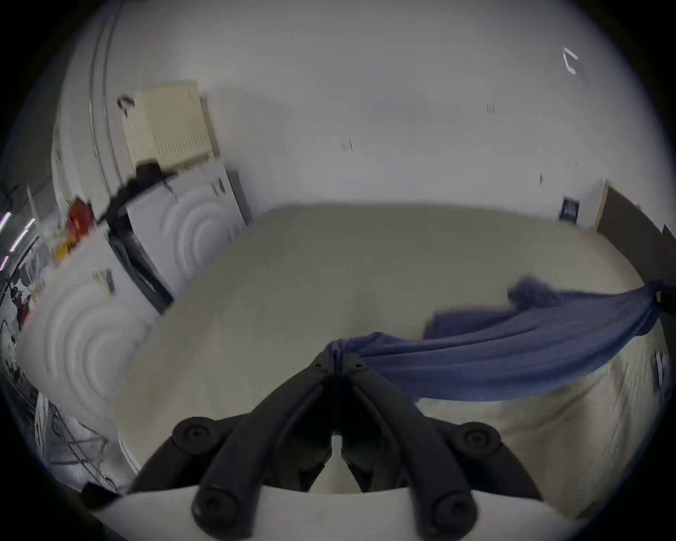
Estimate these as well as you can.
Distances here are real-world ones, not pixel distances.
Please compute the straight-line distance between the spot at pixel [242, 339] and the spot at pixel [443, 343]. 369 mm.
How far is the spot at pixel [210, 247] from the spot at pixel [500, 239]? 1133 mm.
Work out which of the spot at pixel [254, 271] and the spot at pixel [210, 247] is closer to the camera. The spot at pixel [254, 271].
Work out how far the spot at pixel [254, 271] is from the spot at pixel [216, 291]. 127 mm.
